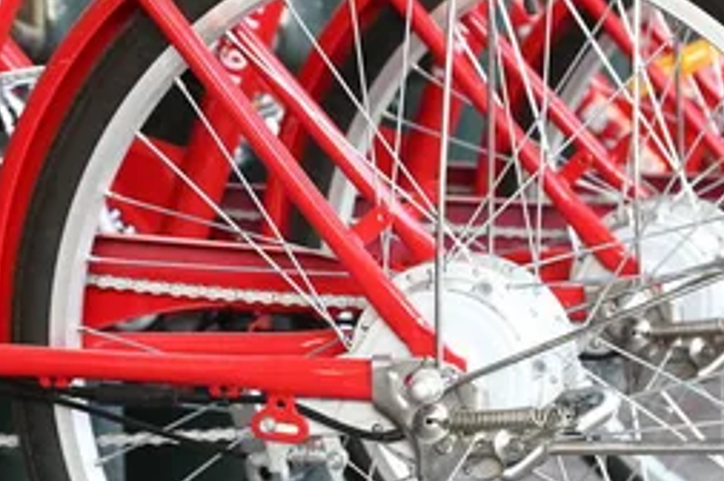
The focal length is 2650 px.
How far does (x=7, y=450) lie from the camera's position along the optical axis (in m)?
4.10

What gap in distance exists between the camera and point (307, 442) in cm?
305

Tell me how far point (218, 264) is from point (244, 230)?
333 millimetres

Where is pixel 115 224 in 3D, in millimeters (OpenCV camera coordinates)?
(-333, -21, 3587)

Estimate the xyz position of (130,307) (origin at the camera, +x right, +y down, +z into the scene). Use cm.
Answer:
(-28, 8, 319)

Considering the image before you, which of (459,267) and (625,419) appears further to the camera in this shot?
(625,419)

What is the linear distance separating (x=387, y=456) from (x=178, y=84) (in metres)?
0.71

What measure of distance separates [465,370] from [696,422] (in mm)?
569

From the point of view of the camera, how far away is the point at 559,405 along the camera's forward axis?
293 cm

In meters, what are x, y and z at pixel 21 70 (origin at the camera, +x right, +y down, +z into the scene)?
(-0.47, -0.23, 3.63)

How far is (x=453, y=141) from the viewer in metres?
4.20

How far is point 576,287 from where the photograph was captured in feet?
10.5

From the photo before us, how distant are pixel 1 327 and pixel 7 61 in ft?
2.07

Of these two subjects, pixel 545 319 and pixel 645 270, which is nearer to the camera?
pixel 545 319

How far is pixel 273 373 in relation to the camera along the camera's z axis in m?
2.99

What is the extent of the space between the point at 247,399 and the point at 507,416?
35 cm

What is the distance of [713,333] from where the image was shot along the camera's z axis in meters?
3.53

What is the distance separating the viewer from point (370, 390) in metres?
2.94

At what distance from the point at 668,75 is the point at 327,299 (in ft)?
3.30

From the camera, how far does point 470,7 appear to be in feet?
12.2
